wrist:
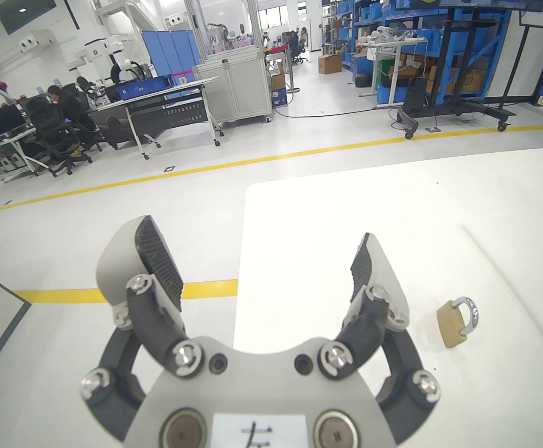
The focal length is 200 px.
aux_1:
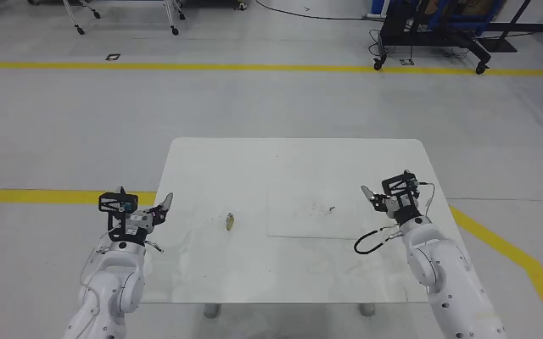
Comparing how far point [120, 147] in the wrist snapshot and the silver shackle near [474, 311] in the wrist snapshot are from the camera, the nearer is the silver shackle near [474, 311] in the wrist snapshot.
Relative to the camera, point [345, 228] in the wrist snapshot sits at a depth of 0.4 m.
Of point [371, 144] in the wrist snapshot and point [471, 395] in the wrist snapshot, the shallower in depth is point [471, 395] in the wrist snapshot.
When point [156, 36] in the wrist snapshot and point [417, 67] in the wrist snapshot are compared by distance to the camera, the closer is point [417, 67] in the wrist snapshot.
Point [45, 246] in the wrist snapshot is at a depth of 1.8 m.
